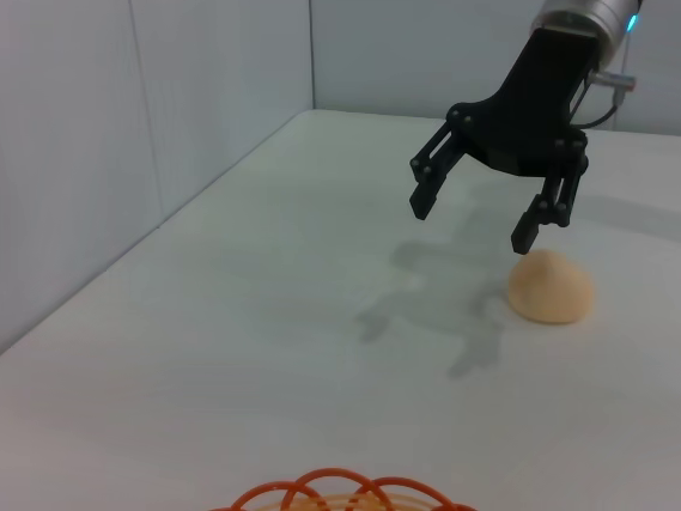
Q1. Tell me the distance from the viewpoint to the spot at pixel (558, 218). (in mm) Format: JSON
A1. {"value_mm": 428}

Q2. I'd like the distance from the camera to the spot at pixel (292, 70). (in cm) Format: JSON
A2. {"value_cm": 85.6}

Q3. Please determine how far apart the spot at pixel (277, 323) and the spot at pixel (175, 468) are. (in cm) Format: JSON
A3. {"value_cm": 14.2}

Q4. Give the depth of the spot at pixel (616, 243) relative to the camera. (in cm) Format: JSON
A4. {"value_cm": 60.7}

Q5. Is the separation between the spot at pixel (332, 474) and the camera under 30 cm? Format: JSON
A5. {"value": false}

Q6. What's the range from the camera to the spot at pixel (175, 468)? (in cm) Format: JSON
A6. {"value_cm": 38.8}

